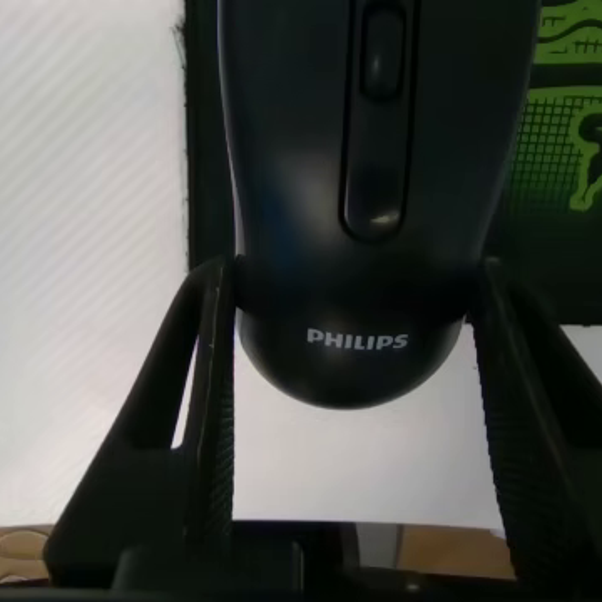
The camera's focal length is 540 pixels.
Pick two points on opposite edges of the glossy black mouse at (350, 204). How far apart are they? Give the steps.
True size ≈ 5.0 cm
Edges: (236, 204), (495, 204)
Size in pixels = 495 - 236 = 259 px
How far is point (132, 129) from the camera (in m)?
0.197
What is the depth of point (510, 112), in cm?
9.7
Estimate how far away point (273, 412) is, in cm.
25.4
